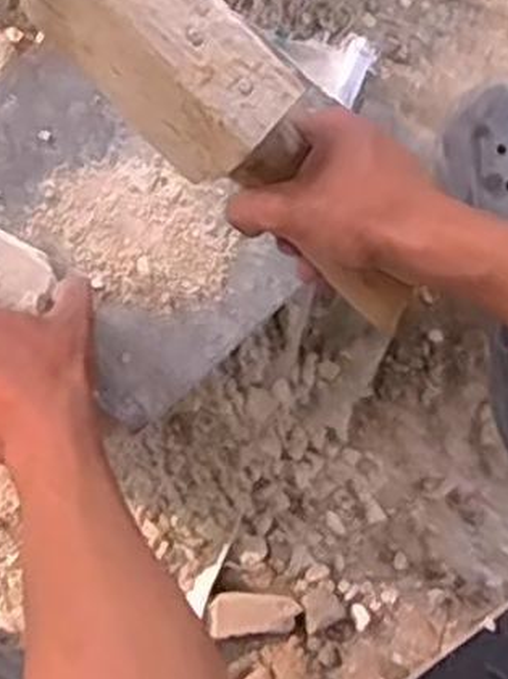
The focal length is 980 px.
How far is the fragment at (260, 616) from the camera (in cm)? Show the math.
Opposite edges: (207, 619), (303, 611)
True size ~ 6.2 cm
Apparent size = sqrt((303 - 207)**2 + (619 - 611)**2) = 96 px
Depth = focal length * true size / apparent size = 980 * 6.2 / 96 = 63.3 cm
